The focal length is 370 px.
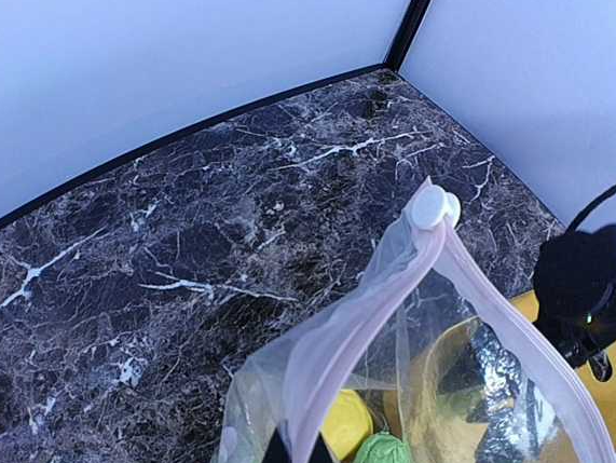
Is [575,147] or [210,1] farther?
[575,147]

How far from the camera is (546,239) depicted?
0.567 meters

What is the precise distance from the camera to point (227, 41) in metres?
0.456

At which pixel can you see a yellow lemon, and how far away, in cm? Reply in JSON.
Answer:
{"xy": [347, 423], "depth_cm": 23.4}

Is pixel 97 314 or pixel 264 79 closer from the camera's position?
pixel 97 314

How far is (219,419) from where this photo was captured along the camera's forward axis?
1.015ft

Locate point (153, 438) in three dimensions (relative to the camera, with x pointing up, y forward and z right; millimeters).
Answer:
(-191, 283, -140)

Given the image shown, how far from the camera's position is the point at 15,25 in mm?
238

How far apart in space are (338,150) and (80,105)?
1.198 feet

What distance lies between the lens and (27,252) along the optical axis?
0.342 m

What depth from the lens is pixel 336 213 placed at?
0.479 m

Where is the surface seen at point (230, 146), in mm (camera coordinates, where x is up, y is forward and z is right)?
(119, 501, -108)

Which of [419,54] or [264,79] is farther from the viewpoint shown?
[419,54]

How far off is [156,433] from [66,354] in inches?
4.76

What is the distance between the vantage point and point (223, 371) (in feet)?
1.103

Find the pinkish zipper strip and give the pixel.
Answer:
[375,305]

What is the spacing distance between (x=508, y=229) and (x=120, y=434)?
60.5 centimetres

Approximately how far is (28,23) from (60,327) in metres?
0.311

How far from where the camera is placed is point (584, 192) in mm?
594
